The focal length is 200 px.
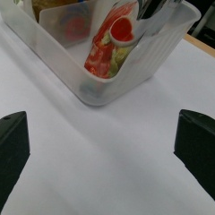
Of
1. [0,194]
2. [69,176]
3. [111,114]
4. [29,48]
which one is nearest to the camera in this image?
[0,194]

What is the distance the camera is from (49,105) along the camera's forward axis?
0.207 meters

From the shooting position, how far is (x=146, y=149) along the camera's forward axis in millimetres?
207

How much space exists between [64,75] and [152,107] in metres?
0.114

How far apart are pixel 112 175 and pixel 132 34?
0.402 feet

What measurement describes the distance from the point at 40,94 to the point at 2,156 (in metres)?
0.154

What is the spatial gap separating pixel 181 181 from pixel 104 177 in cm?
7.7

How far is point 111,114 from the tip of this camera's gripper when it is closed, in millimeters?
110

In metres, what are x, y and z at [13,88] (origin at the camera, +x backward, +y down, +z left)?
(-0.207, -0.022, 0.106)

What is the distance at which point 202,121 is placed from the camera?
8.7 centimetres

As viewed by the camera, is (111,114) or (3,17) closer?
(111,114)

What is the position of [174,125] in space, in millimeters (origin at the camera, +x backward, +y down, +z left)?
(-238, 22, -78)

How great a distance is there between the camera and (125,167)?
7.43 inches

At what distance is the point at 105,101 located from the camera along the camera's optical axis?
21.3 centimetres

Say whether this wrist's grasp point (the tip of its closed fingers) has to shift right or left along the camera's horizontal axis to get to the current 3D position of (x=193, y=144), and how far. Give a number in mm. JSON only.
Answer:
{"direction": "right", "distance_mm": 41}

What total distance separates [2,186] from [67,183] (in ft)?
0.342

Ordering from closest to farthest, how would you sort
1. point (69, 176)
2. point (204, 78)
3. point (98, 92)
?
point (69, 176) < point (98, 92) < point (204, 78)

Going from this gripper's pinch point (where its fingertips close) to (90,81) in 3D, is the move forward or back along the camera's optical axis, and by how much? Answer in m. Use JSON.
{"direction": "forward", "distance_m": 0.070}

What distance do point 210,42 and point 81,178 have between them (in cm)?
207.1

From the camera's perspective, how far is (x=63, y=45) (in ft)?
0.853

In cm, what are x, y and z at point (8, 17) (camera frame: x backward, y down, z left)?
(-24.7, -12.1, 13.3)

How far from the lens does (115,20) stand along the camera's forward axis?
185mm

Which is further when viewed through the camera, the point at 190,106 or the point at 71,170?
the point at 190,106

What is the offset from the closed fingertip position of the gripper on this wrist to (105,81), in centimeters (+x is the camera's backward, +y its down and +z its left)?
(-6.4, -3.0, -0.2)

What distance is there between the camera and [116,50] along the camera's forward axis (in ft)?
0.547

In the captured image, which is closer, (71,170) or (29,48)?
(71,170)

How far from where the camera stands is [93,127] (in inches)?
8.08
